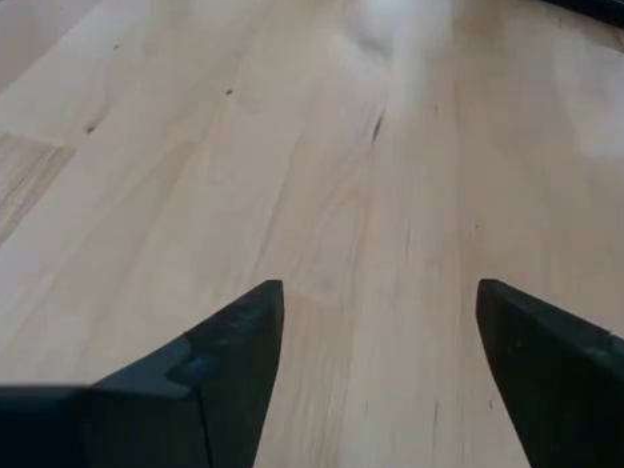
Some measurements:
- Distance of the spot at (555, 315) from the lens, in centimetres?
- 8.1 cm.
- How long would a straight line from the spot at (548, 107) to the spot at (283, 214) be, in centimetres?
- ~23.8 cm
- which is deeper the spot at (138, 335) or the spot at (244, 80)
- The spot at (244, 80), I'd say.
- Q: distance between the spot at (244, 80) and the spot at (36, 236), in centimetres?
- approx 14.2 cm
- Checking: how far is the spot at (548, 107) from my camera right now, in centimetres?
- 31.6 cm.
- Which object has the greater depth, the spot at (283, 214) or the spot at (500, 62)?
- The spot at (500, 62) is deeper.
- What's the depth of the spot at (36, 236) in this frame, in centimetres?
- Its depth is about 17.4 cm.
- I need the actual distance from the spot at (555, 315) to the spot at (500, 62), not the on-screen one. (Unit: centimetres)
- Just about 32.2 cm.
